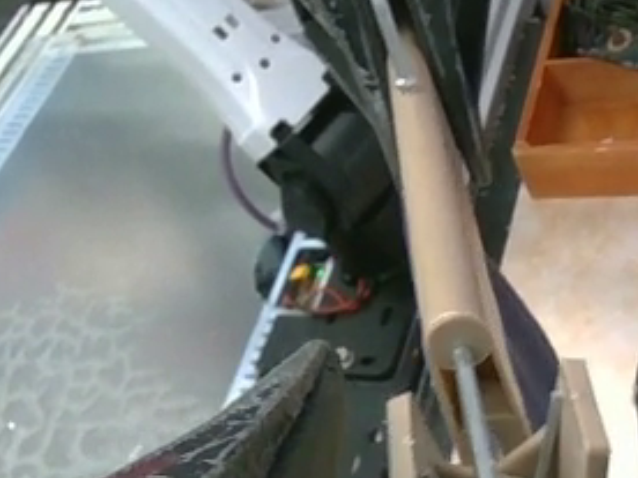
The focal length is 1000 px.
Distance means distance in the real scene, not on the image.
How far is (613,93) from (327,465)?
0.594 m

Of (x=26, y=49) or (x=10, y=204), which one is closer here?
(x=10, y=204)

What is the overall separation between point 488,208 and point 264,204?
0.185m

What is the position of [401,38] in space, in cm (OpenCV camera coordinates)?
(2.1, -5.1, 25.5)

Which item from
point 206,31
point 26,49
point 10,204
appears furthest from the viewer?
point 26,49

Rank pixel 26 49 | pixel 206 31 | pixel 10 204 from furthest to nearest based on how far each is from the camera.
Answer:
pixel 26 49 → pixel 10 204 → pixel 206 31

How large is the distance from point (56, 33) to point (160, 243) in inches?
15.26

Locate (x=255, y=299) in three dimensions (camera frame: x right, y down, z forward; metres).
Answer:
(-0.042, 0.043, 0.740)

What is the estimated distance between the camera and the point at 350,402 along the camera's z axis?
2.132 feet

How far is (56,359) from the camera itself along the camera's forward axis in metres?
0.788

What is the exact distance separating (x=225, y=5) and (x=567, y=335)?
0.935ft

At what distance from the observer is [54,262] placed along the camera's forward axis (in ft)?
2.833

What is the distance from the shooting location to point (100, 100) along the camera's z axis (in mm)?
993

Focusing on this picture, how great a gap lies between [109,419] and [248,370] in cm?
10.3

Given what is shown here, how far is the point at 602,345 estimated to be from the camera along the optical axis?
23.43 inches

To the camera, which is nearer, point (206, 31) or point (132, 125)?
point (206, 31)

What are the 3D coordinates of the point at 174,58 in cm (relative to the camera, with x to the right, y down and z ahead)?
(-8.0, -10.4, 60.2)

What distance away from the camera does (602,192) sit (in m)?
0.664

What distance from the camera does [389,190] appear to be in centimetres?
64.7

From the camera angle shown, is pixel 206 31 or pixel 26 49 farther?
pixel 26 49

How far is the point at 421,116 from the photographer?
0.736ft

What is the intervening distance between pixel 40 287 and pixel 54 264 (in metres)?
0.023

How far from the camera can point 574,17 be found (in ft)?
2.316
